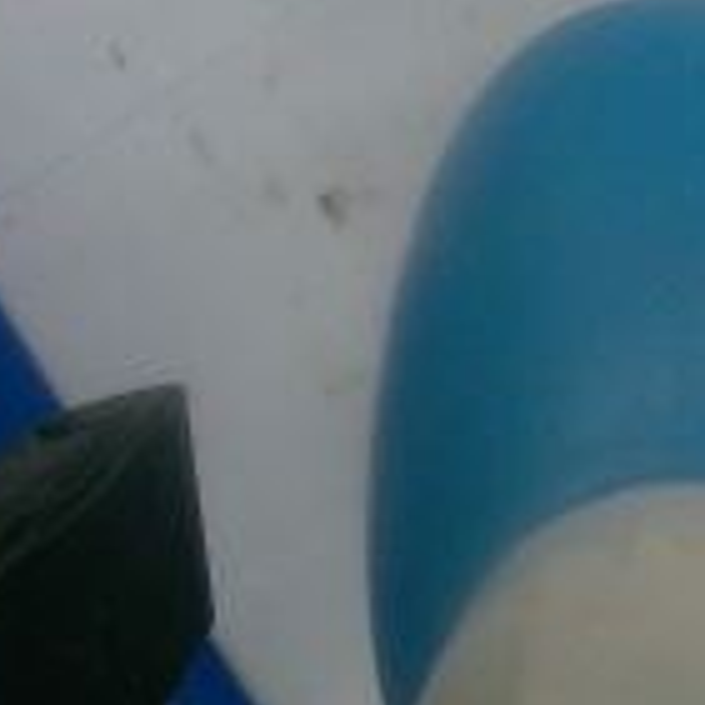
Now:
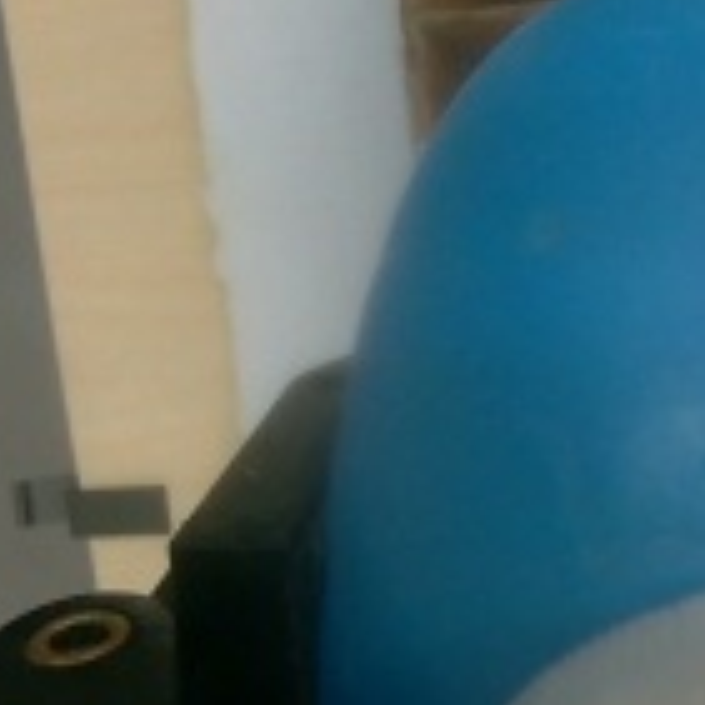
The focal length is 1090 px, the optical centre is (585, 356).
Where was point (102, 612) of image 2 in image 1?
on the gripper
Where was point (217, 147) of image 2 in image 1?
out of view
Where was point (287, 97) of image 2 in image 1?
out of view
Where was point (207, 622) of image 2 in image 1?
on the gripper
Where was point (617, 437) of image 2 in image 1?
moved
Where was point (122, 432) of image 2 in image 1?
out of view
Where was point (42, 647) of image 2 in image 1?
on the gripper
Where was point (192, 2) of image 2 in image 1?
out of view
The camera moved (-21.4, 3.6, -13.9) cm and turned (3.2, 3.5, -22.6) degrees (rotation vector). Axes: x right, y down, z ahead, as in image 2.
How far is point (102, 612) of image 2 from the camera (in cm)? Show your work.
Same point in image 1: it moves with the camera, so can't triangulate
Estimated depth ≈ 7.2 cm
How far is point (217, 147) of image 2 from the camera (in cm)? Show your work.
Same point in image 1: out of view, so can't triangulate
Estimated depth ≈ 42.4 cm
